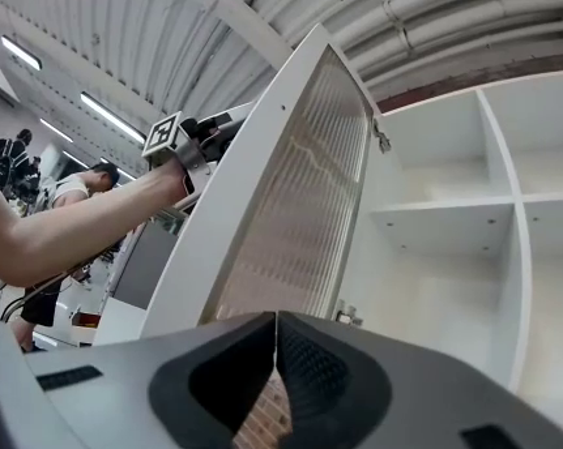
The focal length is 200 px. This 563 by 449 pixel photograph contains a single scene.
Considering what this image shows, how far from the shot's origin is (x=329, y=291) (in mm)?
298

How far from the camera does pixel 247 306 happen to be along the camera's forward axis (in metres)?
0.21

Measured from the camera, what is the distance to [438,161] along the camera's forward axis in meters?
0.51

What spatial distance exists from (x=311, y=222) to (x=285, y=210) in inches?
1.96

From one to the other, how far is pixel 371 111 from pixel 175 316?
57.3cm

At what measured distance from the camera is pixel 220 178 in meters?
0.19

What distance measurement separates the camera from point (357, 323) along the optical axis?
0.34m

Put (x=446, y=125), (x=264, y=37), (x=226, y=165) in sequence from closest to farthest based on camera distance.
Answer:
(x=226, y=165)
(x=446, y=125)
(x=264, y=37)

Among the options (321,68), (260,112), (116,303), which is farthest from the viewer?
(116,303)

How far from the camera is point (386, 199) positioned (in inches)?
17.84

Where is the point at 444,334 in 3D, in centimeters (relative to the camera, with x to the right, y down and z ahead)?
(36.9, 25.3, 34.3)

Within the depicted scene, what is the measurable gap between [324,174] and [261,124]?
0.417 ft

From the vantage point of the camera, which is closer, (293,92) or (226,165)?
(226,165)

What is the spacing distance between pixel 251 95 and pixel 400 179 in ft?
5.69

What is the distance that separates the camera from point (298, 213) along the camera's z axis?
26.4 centimetres

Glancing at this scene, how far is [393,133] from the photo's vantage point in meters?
0.51

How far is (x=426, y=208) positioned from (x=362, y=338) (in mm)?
322

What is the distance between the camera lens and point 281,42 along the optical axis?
1.09 meters

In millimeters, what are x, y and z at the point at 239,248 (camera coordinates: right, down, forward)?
(-44, 26, 206)

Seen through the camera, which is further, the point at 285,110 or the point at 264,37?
the point at 264,37

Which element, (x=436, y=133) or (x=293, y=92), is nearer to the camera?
(x=293, y=92)

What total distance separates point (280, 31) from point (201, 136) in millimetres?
1502

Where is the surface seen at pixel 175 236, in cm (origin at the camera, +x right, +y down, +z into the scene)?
(-116.7, 14.5, 201.9)
